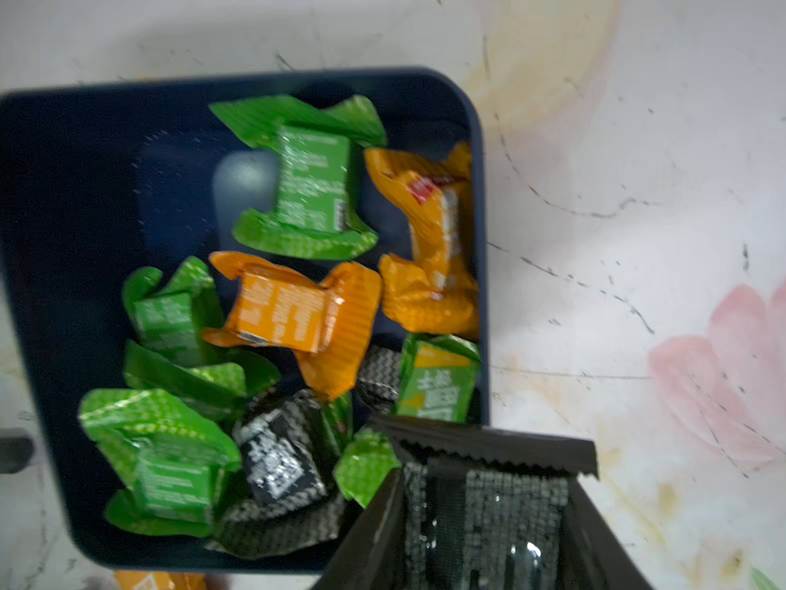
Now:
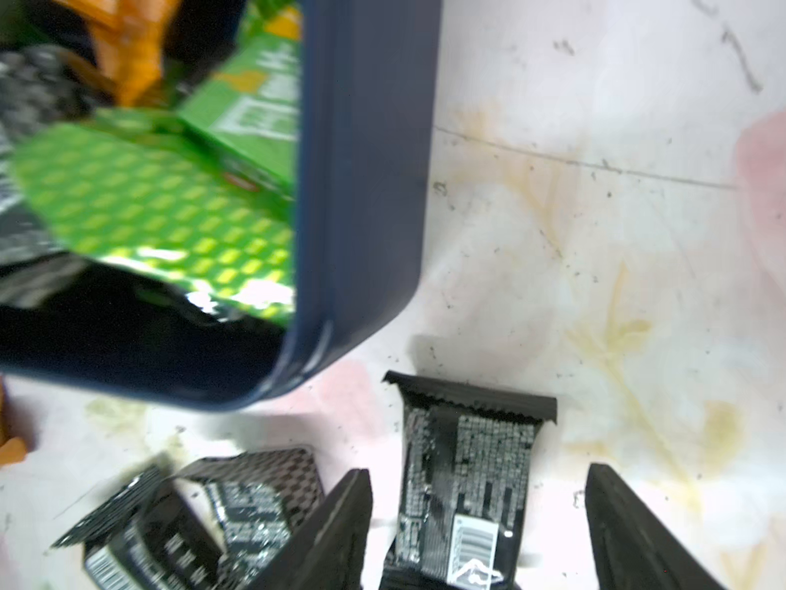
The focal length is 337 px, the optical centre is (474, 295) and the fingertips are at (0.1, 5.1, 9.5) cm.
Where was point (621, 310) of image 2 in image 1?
[604, 444]
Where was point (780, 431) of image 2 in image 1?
[696, 492]
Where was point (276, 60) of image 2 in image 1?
[425, 383]
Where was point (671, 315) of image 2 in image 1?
[631, 443]
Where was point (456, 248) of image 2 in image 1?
[510, 425]
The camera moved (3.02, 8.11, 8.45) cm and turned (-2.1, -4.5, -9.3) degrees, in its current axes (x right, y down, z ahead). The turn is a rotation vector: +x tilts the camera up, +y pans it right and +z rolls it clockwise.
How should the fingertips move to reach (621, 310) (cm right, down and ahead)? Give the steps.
In image 1: (604, 444)
Lens distortion: small, but non-square pixels can throw off triangulation
Depth ≈ 10.6 cm
Right of the camera = (x - centre x) × depth / focal length = (621 - 474) × 10.6 / 337 = 4.6 cm
Down from the camera = (y - centre y) × depth / focal length = (310 - 295) × 10.6 / 337 = 0.5 cm
From the fingertips = (right, down, depth) - fingertips = (4.6, 0.5, 10.6) - (0.1, 5.1, 9.5) = (4.5, -4.6, 1.1) cm
Between the fingers? no
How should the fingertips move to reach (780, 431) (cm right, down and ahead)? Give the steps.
In image 1: (696, 492)
Lens distortion: small, but non-square pixels can throw off triangulation
Depth ≈ 10.6 cm
Right of the camera ≈ 9.7 cm
Down from the camera ≈ 4.0 cm
From the fingertips = (right, down, depth) - fingertips = (9.7, 4.0, 10.6) - (0.1, 5.1, 9.5) = (9.6, -1.1, 1.1) cm
Between the fingers? no
